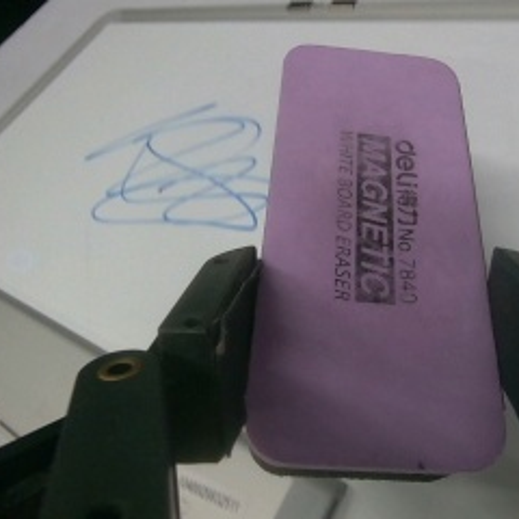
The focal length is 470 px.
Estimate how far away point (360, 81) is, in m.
0.126
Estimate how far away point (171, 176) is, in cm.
26.2
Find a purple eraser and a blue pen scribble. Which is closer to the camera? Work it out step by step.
Purple eraser: at (375, 392), depth ≈ 8.4 cm
Blue pen scribble: at (191, 184), depth ≈ 25.3 cm
Comparison: 8.4 < 25.3
Closer: purple eraser
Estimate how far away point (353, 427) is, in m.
0.082
